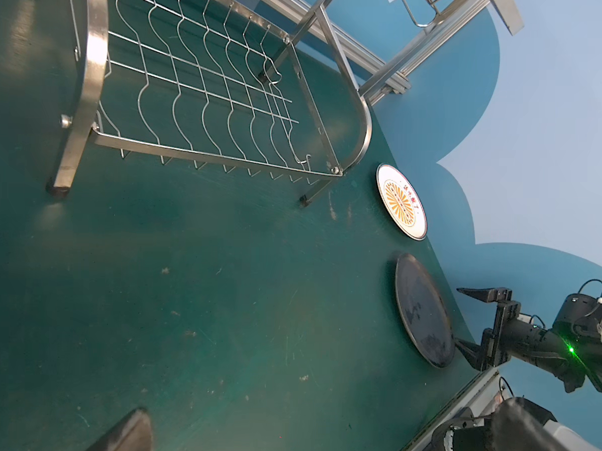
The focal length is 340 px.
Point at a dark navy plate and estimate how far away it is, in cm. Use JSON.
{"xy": [422, 309], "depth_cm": 61.0}
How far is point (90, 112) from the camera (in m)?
0.224
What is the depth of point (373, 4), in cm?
68.2
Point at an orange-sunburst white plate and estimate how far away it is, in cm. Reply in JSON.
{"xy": [402, 201], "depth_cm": 73.1}
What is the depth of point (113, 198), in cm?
30.6
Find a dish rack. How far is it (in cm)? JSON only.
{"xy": [94, 49], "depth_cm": 20.3}
